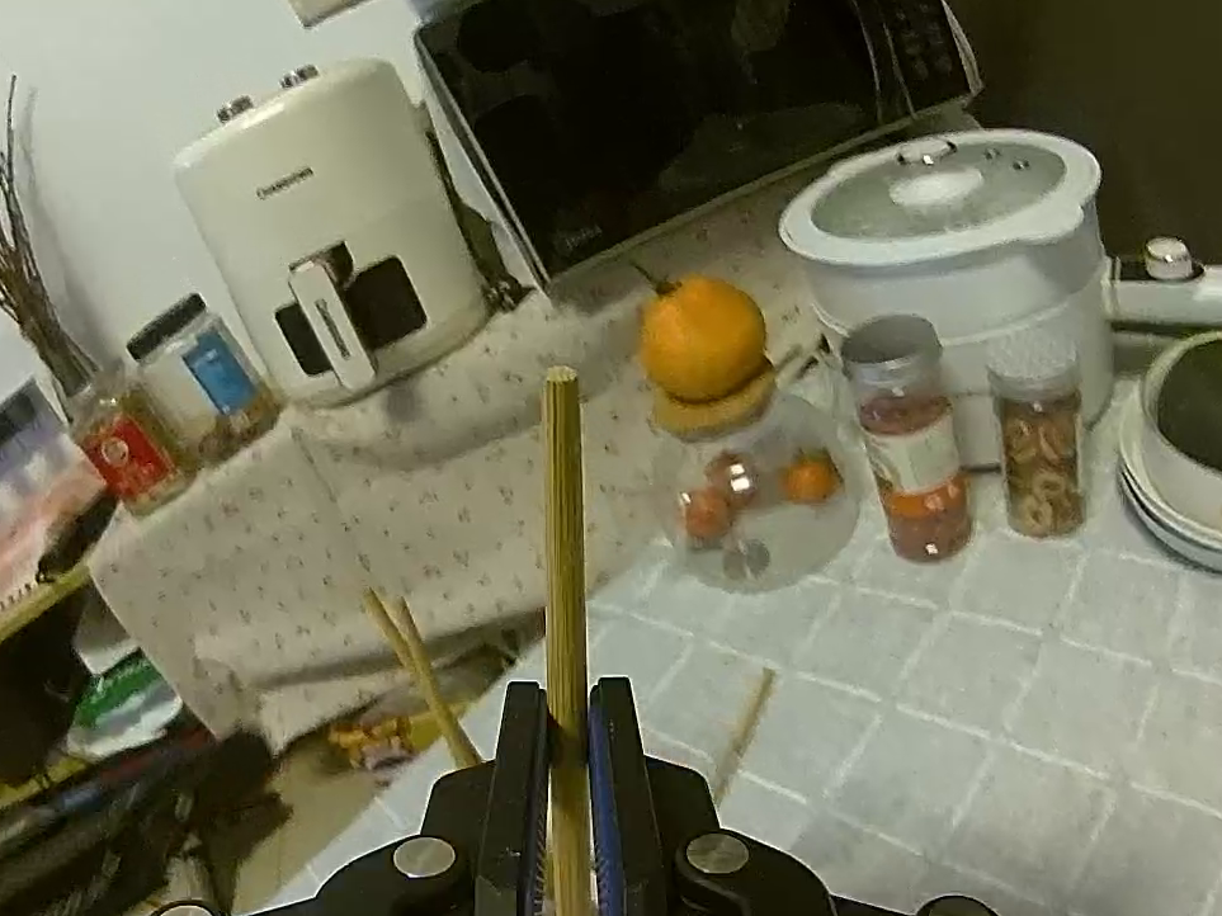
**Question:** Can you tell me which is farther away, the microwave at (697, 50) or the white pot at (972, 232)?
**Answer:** the microwave

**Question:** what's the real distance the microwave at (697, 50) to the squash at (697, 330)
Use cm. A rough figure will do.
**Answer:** around 28 cm

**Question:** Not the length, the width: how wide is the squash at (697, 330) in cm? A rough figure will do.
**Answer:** around 7 cm

